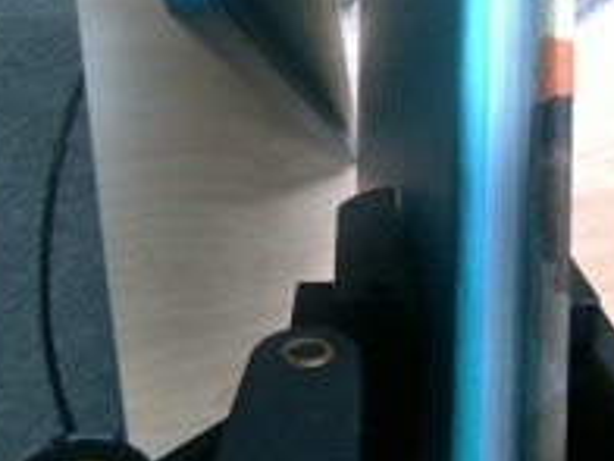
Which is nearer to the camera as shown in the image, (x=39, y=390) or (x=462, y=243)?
(x=462, y=243)

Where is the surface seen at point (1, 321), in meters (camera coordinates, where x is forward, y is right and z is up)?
(0.952, -0.409, -0.123)

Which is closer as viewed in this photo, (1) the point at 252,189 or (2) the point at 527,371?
(2) the point at 527,371

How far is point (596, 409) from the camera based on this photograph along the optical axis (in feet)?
0.24

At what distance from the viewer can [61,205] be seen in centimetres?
97.4

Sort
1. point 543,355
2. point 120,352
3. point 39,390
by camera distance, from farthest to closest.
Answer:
point 39,390
point 120,352
point 543,355

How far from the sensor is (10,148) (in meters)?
0.96

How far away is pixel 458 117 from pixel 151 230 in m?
0.31

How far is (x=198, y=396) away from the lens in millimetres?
364

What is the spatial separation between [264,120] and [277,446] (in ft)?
1.07

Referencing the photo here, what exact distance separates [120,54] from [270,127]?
85 millimetres

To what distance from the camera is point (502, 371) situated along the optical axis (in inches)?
2.51

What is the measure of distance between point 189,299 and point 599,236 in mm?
268

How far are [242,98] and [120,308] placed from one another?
128 mm

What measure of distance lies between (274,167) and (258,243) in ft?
0.14

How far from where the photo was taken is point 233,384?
1.213ft

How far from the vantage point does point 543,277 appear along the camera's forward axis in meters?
0.06

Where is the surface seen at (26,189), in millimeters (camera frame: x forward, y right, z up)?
(964, -380, 55)

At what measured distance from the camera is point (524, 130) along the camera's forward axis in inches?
2.52

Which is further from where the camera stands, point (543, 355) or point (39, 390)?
point (39, 390)

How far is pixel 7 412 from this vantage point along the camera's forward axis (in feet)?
3.12

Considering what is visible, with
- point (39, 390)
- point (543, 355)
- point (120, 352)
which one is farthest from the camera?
point (39, 390)

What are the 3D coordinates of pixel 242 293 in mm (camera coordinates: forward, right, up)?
(372, -34, -34)
